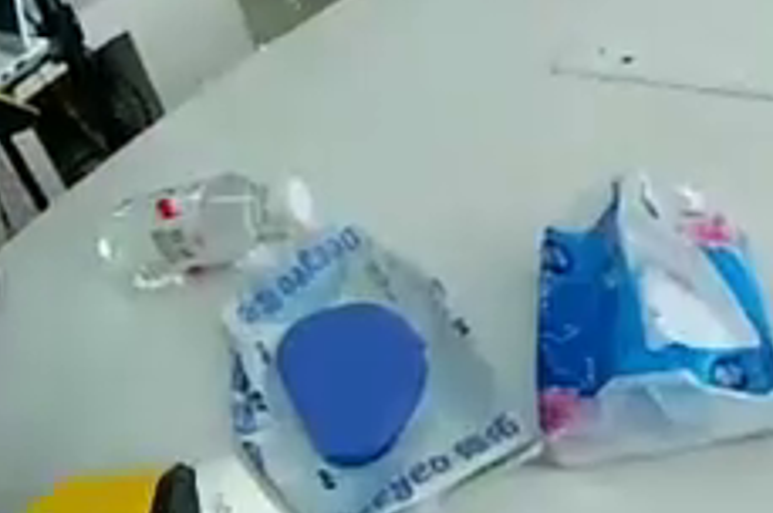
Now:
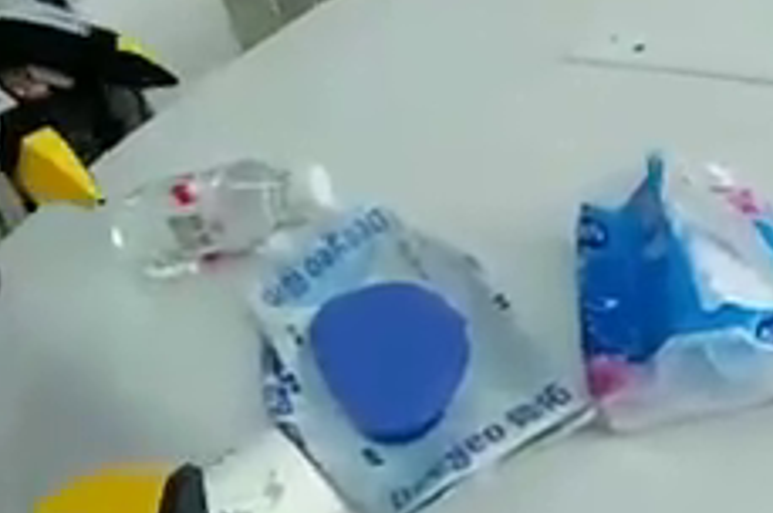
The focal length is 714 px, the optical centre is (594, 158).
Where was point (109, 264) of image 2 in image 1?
[97, 275]
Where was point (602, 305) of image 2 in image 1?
[562, 334]
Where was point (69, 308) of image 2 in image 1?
[58, 318]
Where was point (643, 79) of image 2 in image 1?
[627, 93]
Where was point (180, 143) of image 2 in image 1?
[166, 155]
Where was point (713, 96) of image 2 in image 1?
[697, 112]
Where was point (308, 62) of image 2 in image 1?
[303, 71]
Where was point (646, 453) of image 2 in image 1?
[595, 489]
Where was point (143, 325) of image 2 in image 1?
[126, 337]
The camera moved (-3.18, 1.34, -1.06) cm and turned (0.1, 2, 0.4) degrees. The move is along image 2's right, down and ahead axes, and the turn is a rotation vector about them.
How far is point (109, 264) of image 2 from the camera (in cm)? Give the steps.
Same point in image 1: (97, 275)
Lens distortion: too large to triangulate
Depth by eye ≈ 48.1 cm
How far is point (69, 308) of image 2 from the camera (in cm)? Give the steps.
Same point in image 1: (58, 318)
Lens distortion: too large to triangulate
Depth by eye ≈ 43.9 cm
